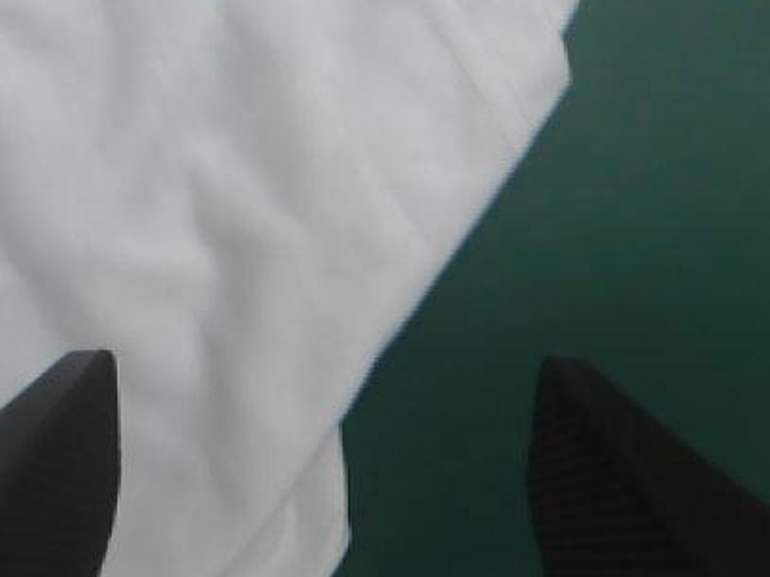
Question: For alignment with the cloth @ <156, 63>, is a rightward move of the end effector required?
A. No
B. Yes
Answer: A.

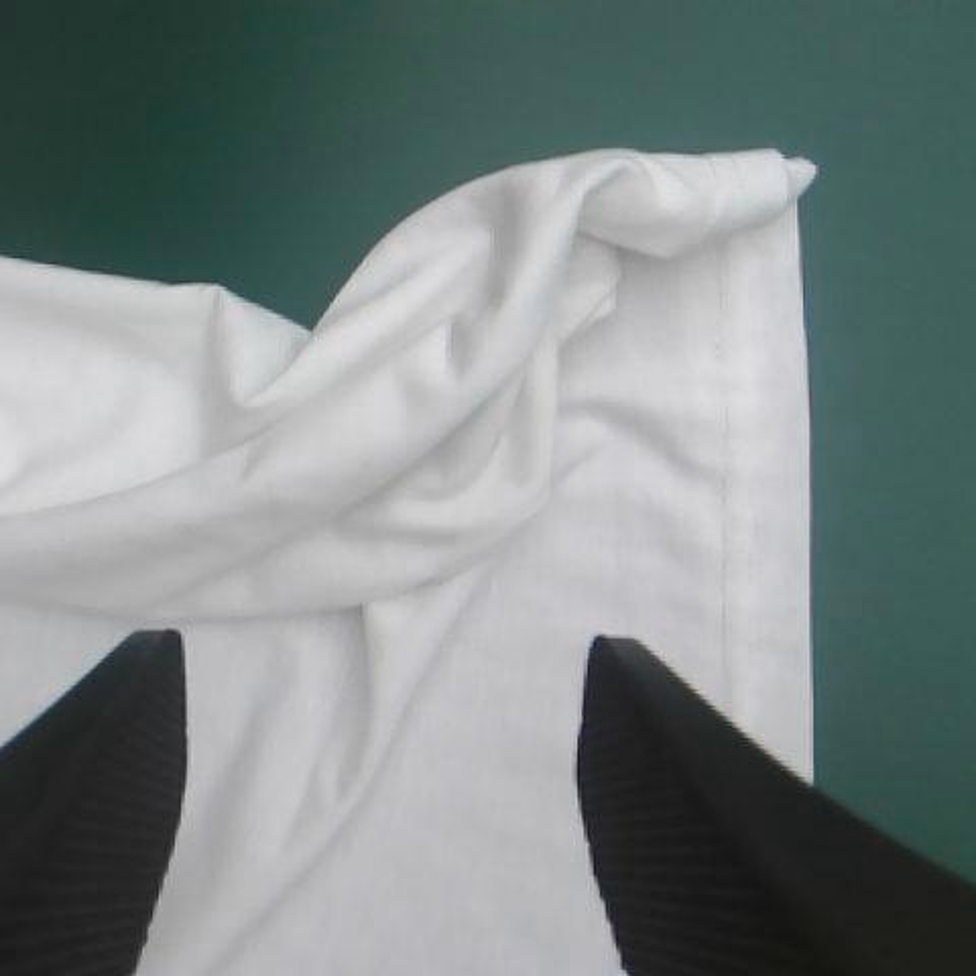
Question: For alignment with the cloth @ <529, 446>, is a rightward move of the end effector required?
A. No
B. Yes
Answer: B.

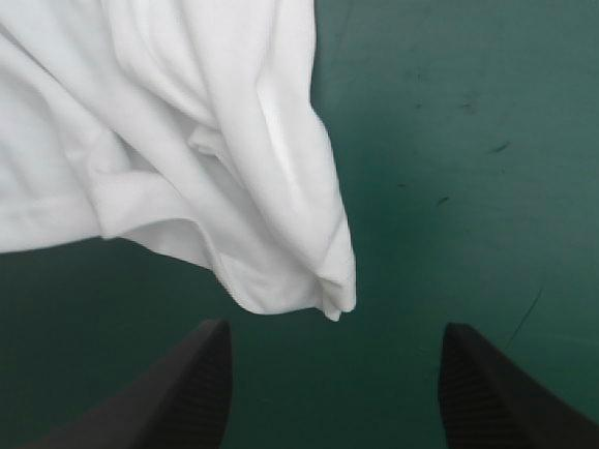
Question: For alignment with the cloth @ <161, 128>, is a rightward move of the end effector required?
A. No
B. Yes
Answer: A.

